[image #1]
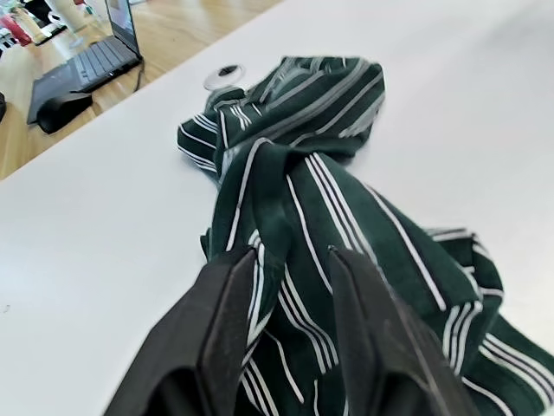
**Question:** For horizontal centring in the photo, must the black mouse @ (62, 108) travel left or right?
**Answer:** Right

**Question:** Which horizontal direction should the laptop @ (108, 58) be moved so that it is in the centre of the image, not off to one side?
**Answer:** Right

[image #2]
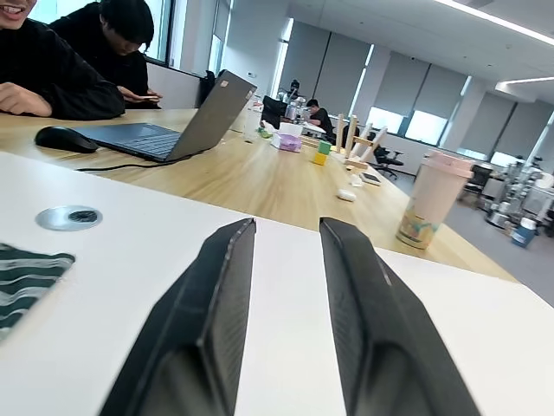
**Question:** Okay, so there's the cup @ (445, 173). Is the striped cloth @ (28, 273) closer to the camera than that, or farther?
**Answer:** Closer

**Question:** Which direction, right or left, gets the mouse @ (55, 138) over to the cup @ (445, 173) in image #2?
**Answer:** Right

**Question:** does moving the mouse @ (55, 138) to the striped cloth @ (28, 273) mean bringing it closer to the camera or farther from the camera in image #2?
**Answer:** Closer

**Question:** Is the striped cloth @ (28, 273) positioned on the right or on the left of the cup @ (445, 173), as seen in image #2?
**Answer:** Left

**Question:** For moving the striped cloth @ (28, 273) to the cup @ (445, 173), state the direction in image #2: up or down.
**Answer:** Up

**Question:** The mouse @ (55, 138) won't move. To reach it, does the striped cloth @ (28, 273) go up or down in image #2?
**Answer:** Up

